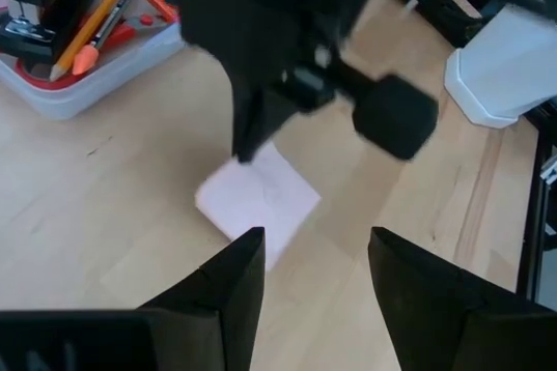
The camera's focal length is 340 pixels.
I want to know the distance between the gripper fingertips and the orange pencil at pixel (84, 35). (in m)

0.242

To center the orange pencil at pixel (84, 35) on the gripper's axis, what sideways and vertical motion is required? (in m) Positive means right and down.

[-0.156, -0.077]

